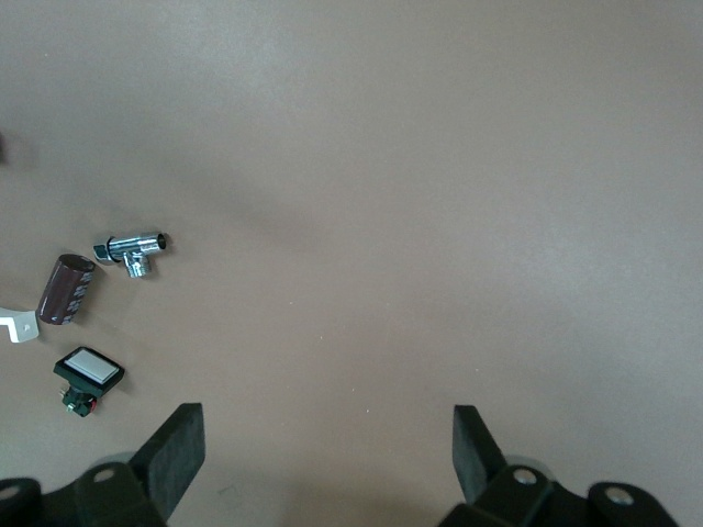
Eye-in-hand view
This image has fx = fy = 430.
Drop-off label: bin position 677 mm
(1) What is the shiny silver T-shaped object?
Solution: It is a chrome pipe fitting or valve.
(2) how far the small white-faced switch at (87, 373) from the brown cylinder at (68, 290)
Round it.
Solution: approximately 0.08 m
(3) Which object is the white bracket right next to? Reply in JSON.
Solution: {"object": "white bracket", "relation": "next to", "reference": "brown cylinder"}
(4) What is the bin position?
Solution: 677 mm
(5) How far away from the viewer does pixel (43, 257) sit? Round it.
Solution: approximately 0.40 m
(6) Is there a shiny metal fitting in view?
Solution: Yes, there is a shiny metal fitting on the left side.
